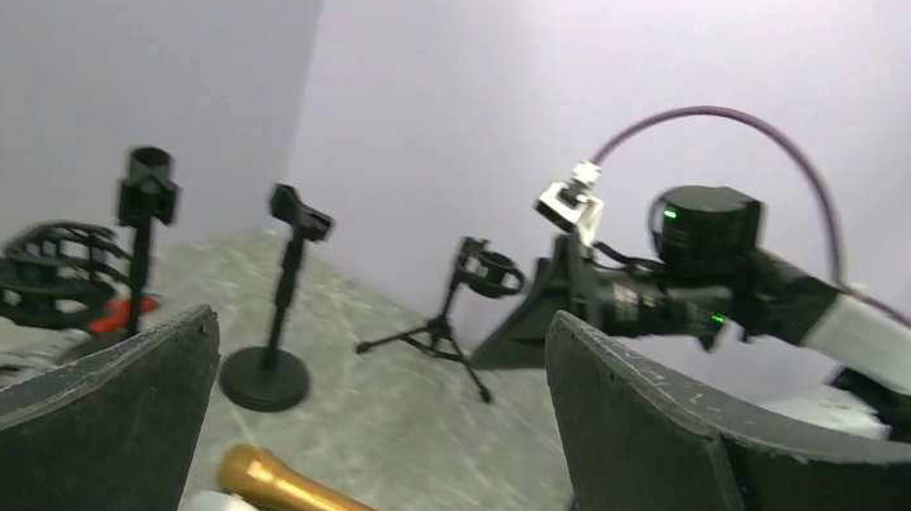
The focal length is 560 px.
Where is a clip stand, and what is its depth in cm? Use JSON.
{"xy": [263, 372], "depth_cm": 65.7}
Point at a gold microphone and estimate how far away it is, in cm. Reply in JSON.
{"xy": [255, 475], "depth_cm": 49.0}
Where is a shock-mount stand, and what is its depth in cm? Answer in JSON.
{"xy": [483, 268], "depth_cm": 66.2}
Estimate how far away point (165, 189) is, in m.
0.519
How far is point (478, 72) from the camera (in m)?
0.848
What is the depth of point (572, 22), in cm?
76.5
